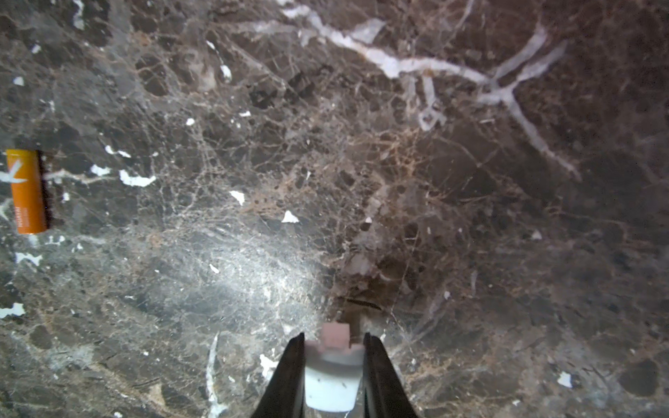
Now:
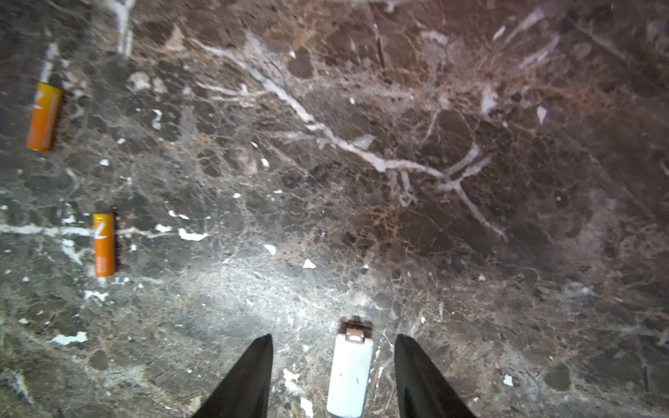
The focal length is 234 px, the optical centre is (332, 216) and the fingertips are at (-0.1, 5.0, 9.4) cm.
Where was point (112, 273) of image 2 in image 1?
[41, 229]
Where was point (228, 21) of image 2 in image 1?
out of view
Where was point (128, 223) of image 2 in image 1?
[57, 165]
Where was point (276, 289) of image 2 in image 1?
[247, 252]
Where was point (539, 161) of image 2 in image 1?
[646, 49]
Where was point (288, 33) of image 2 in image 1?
out of view
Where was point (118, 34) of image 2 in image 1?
out of view
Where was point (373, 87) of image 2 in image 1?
out of view
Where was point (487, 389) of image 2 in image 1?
[533, 390]
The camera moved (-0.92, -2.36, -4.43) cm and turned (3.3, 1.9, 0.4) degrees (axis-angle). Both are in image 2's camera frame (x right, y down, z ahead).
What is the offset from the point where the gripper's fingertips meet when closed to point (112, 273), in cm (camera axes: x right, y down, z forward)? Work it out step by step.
Match in image 1: (41, 229)
Lens distortion: small
Corrected for the turn = (41, 229) rotated by (-3.3, -1.9, -0.4) degrees = (19, 246)
Parallax in x = 19 - 112 = -93 px
Pixels from centre = 19 - 332 = -313 px
Depth = (focal length * move right - pixels from centre * move ahead) / parallax = (234 * (-0.92) - (-313) * (-4.43)) / (-93) = (-215.28 - 1386.59) / (-93) = -1601.87 / (-93) = 17.2 cm
Right of the camera ≈ -16.2 cm
Down from the camera ≈ 3.9 cm
From the fingertips = (right, down, depth) - fingertips = (-16.2, 3.9, 17.2) - (-0.1, 5.0, 9.4) = (-16.1, -1.1, 7.8) cm
Would the fingertips close on that exact spot? no
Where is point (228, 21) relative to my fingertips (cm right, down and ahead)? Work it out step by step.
Match in image 1: out of view, so can't triangulate
Estimated depth ≈ 14.9 cm
Right of the camera ≈ -6.6 cm
Down from the camera ≈ -11.7 cm
From the fingertips = (right, down, depth) - fingertips = (-6.6, -11.7, 14.9) - (-0.1, 5.0, 9.4) = (-6.5, -16.7, 5.5) cm
Would the fingertips close on that exact spot? no
